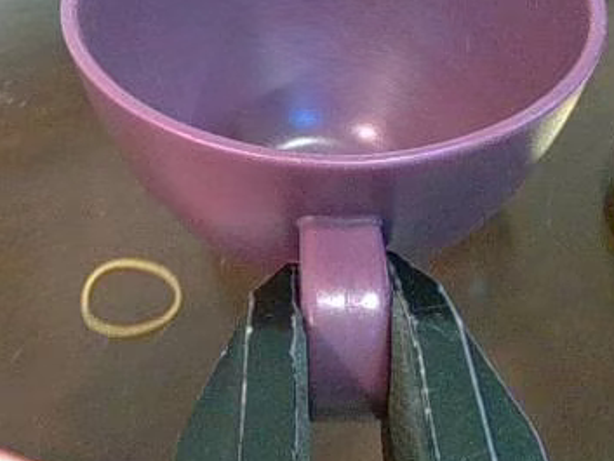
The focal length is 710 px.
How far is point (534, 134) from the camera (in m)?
0.10
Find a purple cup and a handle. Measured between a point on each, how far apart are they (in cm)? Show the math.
Purple cup: at (331, 61), depth ≈ 18.8 cm
Handle: at (341, 256), depth ≈ 9.7 cm
Offset in the image plane ≈ 4.3 cm
Depth offset = 18.8 - 9.7 = 9.1 cm
Distance = sqrt(offset in the image plane^2 + depth offset^2) = sqrt(4.3^2 + 9.1^2) = 10.1 cm
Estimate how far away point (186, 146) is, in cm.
10.0
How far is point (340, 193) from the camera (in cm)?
9.9
